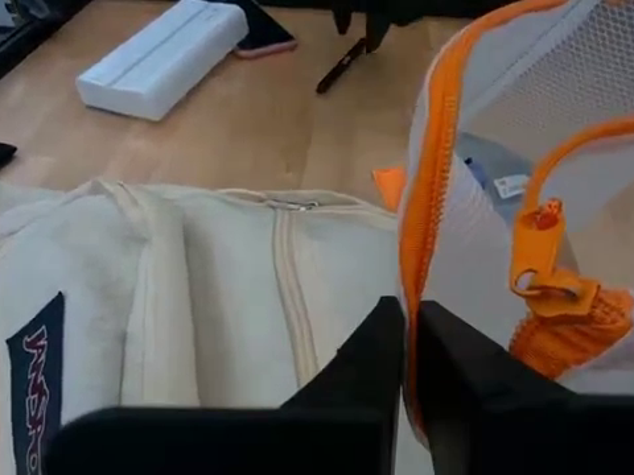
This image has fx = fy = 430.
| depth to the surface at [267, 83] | 485 millimeters. |
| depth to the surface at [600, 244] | 319 millimeters. |
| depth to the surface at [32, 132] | 436 millimeters. |
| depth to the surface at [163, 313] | 181 millimeters. |
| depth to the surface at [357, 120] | 434 millimeters. |
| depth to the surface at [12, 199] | 298 millimeters. |
